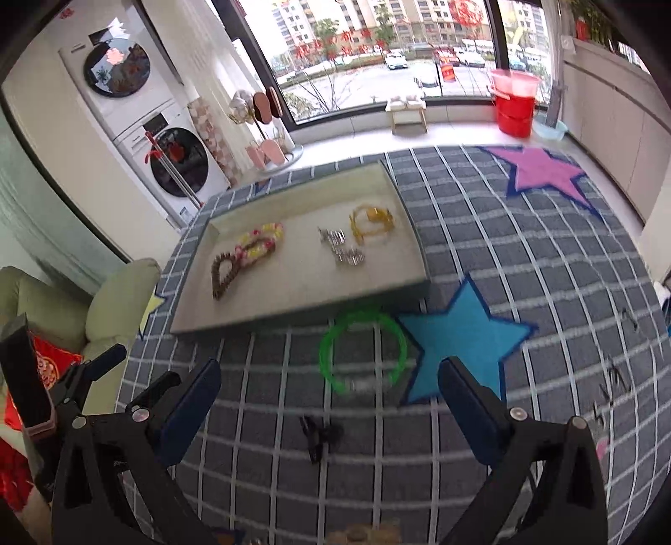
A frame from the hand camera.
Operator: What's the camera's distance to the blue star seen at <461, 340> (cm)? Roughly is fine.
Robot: 19 cm
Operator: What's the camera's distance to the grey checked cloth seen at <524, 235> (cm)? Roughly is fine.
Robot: 22 cm
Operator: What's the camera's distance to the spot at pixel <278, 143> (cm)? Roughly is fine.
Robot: 167 cm
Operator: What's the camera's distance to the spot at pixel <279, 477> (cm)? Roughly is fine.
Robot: 17 cm
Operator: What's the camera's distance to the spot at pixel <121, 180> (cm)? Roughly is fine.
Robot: 74 cm
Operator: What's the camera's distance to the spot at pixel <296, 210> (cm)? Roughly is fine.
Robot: 36 cm
